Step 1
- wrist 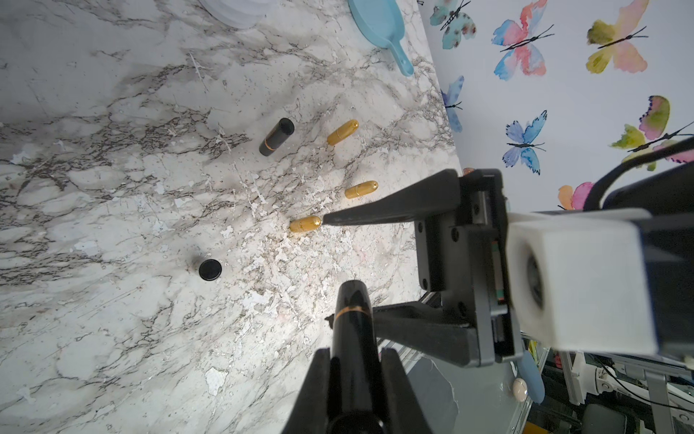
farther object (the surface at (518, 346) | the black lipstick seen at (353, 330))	The surface at (518, 346)
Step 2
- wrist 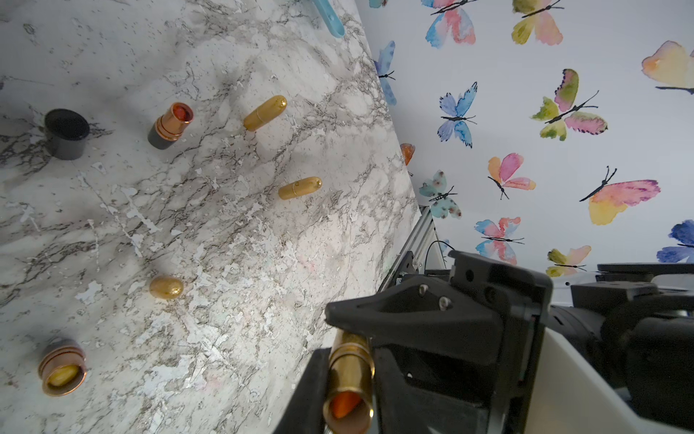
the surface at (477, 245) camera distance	756 millimetres
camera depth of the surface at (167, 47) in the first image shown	294 millimetres
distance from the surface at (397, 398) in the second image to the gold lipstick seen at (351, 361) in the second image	26 millimetres
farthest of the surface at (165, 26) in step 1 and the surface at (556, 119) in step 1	The surface at (556, 119) in step 1
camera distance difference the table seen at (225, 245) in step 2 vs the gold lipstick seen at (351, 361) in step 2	183 millimetres
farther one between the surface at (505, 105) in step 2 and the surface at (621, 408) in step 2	The surface at (505, 105) in step 2
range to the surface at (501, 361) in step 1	124 millimetres
